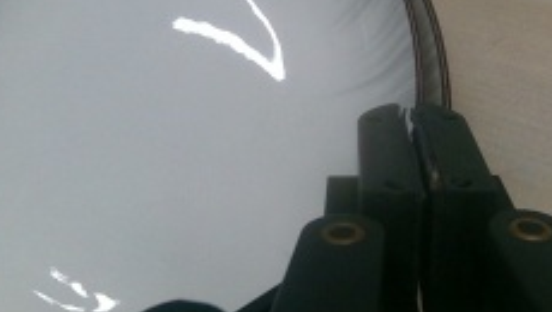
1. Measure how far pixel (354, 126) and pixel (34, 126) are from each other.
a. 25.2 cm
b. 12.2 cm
b
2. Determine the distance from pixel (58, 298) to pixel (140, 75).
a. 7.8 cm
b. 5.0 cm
a
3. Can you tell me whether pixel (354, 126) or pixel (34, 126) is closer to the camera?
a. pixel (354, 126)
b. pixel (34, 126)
a
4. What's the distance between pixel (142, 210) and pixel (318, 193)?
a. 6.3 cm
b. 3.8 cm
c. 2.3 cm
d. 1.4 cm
a
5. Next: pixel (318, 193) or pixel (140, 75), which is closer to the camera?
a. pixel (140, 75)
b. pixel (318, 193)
b
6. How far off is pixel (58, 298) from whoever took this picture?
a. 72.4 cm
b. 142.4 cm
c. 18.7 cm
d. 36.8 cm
c
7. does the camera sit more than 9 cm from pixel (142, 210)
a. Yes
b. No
a
